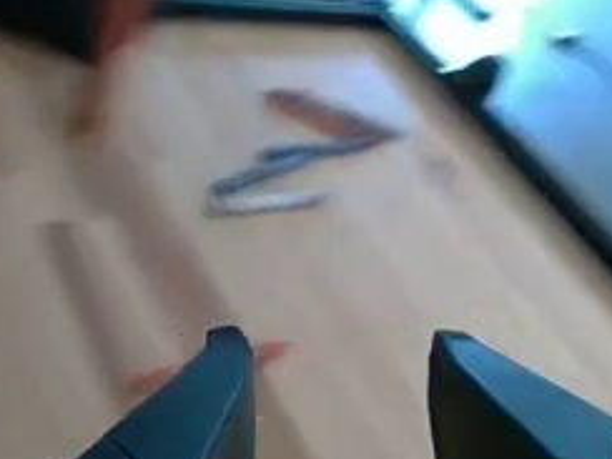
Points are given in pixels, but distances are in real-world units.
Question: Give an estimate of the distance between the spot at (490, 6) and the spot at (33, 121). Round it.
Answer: 328 centimeters

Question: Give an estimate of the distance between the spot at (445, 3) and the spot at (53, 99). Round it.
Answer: 303 centimeters

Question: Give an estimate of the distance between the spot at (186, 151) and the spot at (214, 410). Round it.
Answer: 49 centimeters

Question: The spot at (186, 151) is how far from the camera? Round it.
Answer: 55 centimeters

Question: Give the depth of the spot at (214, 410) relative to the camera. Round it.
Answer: 8 centimeters

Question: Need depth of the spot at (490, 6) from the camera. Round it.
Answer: 353 centimeters

